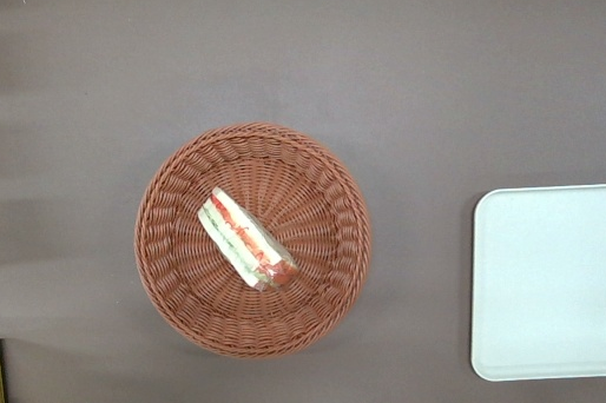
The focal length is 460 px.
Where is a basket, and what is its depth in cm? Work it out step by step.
Position in the image: (170, 283)
Endpoints: (134, 240), (370, 240)
Apparent span = 370 - 134 = 236 px
True span ~ 29.2 cm
Depth = focal length * true span / apparent span = 460 * 29.2 / 236 = 56.9 cm
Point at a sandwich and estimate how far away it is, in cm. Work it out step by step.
Position in the image: (246, 238)
Endpoints: (226, 258), (260, 225)
Apparent span = sqrt((260 - 226)**2 + (258 - 225)**2) = 47 px
True span ~ 5.4 cm
Depth = focal length * true span / apparent span = 460 * 5.4 / 47 = 52.9 cm
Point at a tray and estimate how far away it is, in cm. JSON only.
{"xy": [560, 283], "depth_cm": 62.2}
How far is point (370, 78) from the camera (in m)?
0.586
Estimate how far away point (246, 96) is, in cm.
59.3
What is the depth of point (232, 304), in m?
0.623
